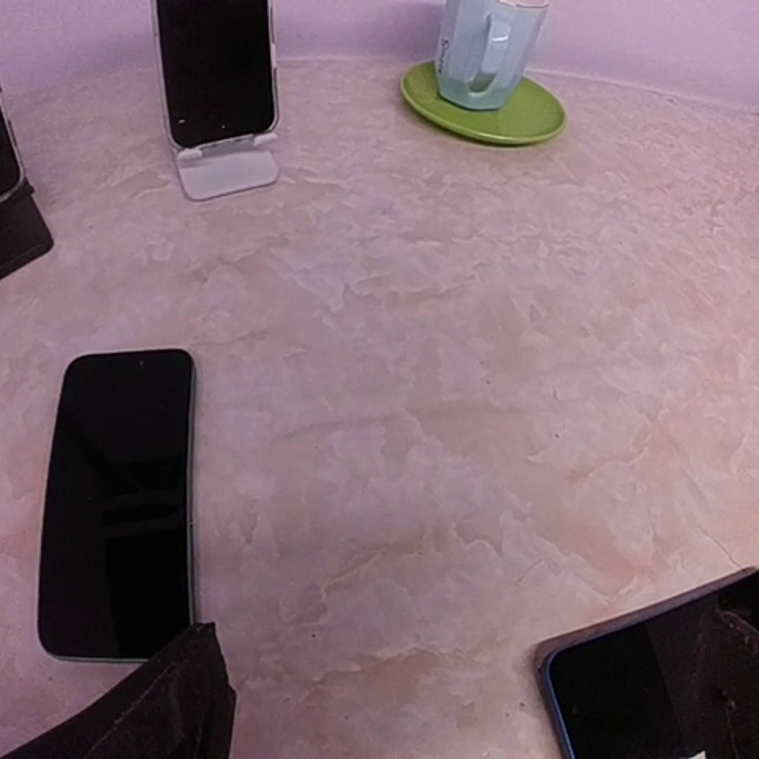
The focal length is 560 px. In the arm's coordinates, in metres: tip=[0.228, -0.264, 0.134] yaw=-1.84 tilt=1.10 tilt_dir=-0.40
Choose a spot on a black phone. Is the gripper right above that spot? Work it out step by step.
Black phone: pixel (217, 56)
Going straight down, the gripper lands at: (386, 695)
Error right in the picture ≈ -0.137 m
Error up in the picture ≈ 0.316 m
Picture right, in the arm's axes = (cos(yaw), sin(yaw)) = (cos(-1.84), sin(-1.84)) = (-0.266, -0.964)
Picture up, in the arm's axes = (-sin(yaw), cos(yaw)) = (0.964, -0.266)
Move = error right * picture right + error up * picture up = -0.137 * (-0.266, -0.964) + 0.316 * (0.964, -0.266) = (0.341, 0.048) m
Target = tip + move = (0.228, -0.264) + (0.341, 0.048) = (0.569, -0.216) m
Length of the move = sqrt(0.341^2 + 0.048^2) = 0.344 m
Lined up (within 0.02 m)? 0.344 >= 0.02, so no
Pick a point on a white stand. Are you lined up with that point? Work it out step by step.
White stand: pixel (241, 165)
Going straight down, the gripper lands at: (386, 695)
Error right in the picture ≈ -0.119 m
Error up in the picture ≈ 0.312 m
Picture right, in the arm's axes = (cos(yaw), sin(yaw)) = (cos(-1.84), sin(-1.84)) = (-0.266, -0.964)
Picture up, in the arm's axes = (-sin(yaw), cos(yaw)) = (0.964, -0.266)
Move = error right * picture right + error up * picture up = -0.119 * (-0.266, -0.964) + 0.312 * (0.964, -0.266) = (0.332, 0.032) m
Target = tip + move = (0.228, -0.264) + (0.332, 0.032) = (0.560, -0.232) m
Length of the move = sqrt(0.332^2 + 0.032^2) = 0.334 m
Lined up (within 0.02 m)? 0.334 >= 0.02, so no
